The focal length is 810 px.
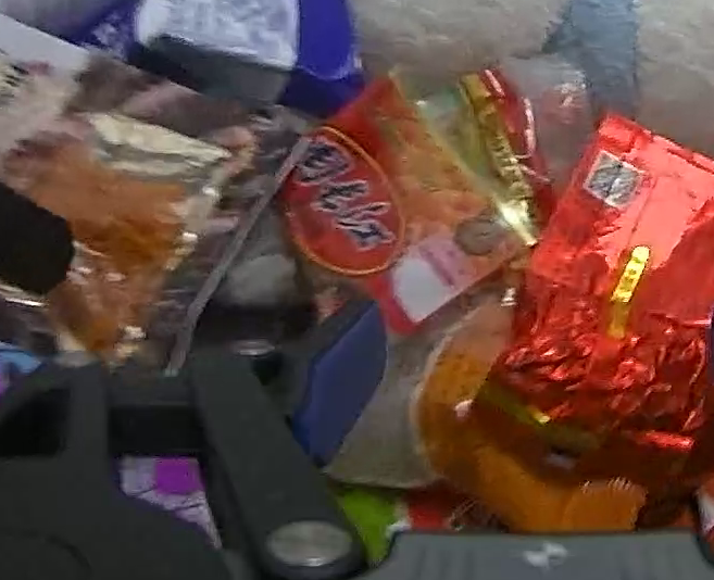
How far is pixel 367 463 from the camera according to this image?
0.725 ft

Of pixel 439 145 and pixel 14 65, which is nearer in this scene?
pixel 439 145

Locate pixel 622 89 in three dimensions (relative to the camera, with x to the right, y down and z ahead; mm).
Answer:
(90, -68, 260)

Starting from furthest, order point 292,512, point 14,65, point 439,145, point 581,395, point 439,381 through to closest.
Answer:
1. point 14,65
2. point 439,145
3. point 439,381
4. point 581,395
5. point 292,512

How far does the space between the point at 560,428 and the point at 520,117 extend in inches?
4.13

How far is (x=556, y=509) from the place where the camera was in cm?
19.2

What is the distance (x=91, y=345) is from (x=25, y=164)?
0.217 feet

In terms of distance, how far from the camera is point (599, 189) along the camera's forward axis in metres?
0.219

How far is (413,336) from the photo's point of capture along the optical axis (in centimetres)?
21.4

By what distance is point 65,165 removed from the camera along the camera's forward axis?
251 mm

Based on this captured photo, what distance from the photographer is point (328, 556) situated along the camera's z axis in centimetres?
6.3

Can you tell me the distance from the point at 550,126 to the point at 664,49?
1.95 inches

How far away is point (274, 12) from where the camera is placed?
276 millimetres

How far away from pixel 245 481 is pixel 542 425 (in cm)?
12.6

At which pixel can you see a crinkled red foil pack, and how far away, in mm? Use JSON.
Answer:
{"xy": [624, 272], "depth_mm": 203}

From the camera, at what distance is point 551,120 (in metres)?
0.248

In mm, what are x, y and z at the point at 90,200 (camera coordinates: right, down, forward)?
(-85, -25, 246)

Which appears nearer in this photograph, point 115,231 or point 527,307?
point 527,307
